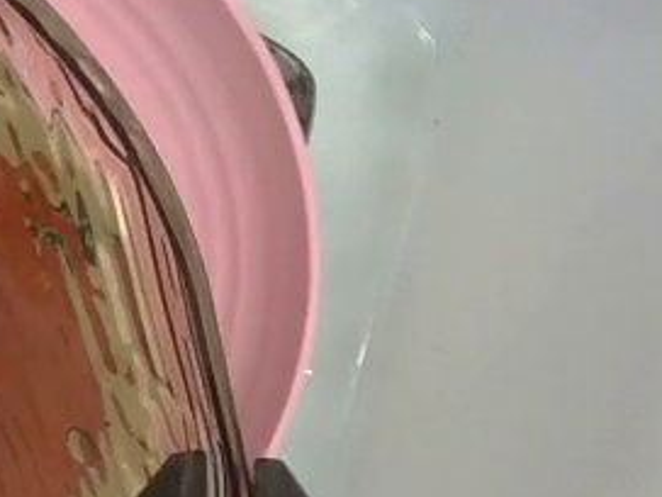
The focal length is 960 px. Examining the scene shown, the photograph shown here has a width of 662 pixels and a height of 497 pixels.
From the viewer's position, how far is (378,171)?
0.313 m

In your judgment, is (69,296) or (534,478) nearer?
(69,296)

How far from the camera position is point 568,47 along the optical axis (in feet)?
0.891

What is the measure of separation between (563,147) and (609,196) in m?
0.021

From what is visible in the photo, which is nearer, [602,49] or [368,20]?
[602,49]

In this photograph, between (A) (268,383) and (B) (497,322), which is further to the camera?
(B) (497,322)

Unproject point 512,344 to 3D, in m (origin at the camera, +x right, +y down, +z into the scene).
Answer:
(0.050, 0.027, 0.272)

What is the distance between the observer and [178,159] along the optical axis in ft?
0.733

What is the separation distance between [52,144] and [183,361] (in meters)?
0.037

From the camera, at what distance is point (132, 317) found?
0.144 m

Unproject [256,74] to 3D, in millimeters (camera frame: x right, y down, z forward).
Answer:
(-17, -38, 215)

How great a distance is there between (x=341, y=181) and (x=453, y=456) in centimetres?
9.3

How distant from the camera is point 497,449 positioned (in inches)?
10.51

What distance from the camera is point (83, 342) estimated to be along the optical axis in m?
0.146

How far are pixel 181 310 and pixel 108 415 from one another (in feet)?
0.081

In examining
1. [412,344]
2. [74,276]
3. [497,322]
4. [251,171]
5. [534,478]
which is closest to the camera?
[74,276]

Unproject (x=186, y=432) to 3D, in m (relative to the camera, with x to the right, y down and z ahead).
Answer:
(-0.023, 0.029, 0.149)

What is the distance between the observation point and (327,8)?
0.301m

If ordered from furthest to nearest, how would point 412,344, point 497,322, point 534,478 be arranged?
point 412,344 → point 497,322 → point 534,478

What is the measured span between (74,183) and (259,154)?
0.087 m

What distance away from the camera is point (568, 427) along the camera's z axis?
252 millimetres

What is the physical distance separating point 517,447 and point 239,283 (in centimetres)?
9.2

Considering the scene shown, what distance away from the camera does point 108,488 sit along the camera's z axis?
15.5cm
